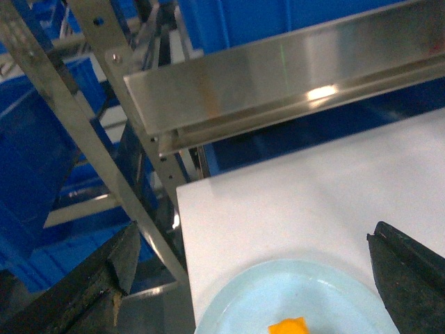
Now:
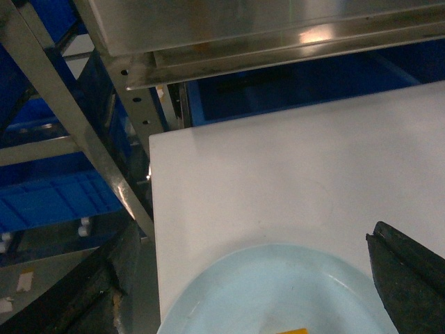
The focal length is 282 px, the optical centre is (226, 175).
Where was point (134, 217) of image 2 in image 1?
[165, 263]
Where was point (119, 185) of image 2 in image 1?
[150, 234]
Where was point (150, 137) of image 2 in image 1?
[177, 188]
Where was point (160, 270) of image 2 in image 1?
[192, 290]
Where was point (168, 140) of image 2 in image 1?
[191, 189]
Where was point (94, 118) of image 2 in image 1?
[130, 178]
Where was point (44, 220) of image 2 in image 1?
hidden
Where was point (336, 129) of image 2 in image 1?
[324, 166]
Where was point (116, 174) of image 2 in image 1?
[147, 224]
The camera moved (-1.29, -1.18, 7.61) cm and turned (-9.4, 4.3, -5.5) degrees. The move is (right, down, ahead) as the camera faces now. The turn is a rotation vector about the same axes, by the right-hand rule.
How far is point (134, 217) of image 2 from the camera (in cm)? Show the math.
In image 1: (165, 263)
Lens distortion: small
With the camera's turn undone = (165, 263) rotated by (9.4, -4.3, 5.5) degrees = (139, 208)
Shift in y = 208 - 217 = -9 px, too small to triangulate
Depth ~ 66.8 cm
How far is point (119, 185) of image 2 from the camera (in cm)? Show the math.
In image 1: (150, 234)
Lens distortion: small
With the camera's turn undone = (150, 234) rotated by (9.4, -4.3, 5.5) degrees = (125, 179)
Shift in x = 125 - 119 = 6 px, too small to triangulate
Depth ~ 55.7 cm
